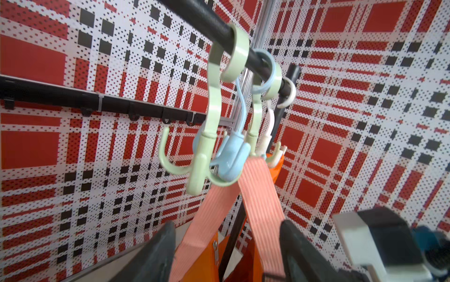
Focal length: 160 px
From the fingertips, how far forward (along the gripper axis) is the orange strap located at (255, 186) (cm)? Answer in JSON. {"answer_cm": 7.3}
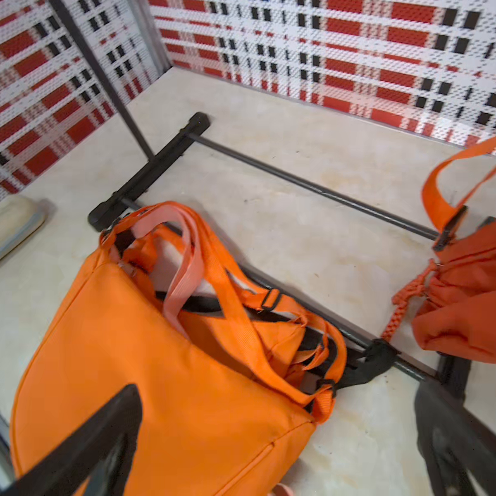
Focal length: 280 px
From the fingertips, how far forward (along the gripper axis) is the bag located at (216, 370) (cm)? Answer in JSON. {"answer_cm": 14.4}
